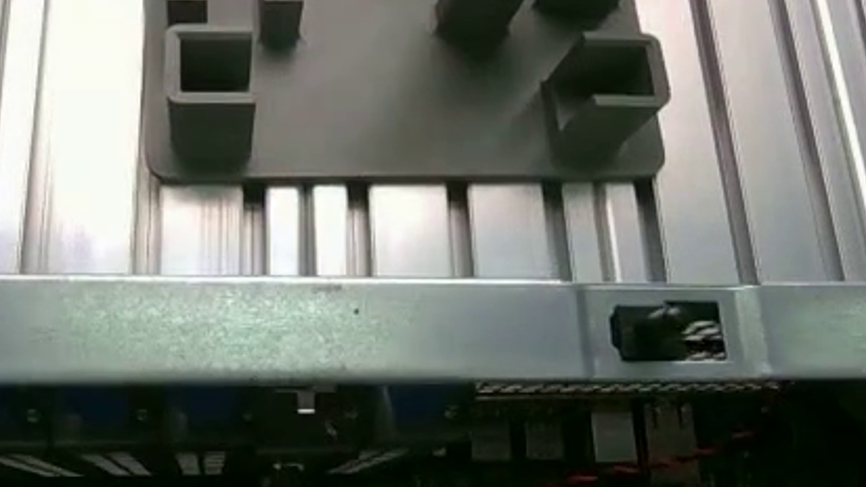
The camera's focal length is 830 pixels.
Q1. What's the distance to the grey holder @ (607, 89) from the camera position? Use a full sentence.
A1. The distance from the camera to the grey holder @ (607, 89) is 12.7 inches.

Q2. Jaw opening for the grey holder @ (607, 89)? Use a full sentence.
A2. In reality, the grey holder @ (607, 89) is 2.0 inches wide.

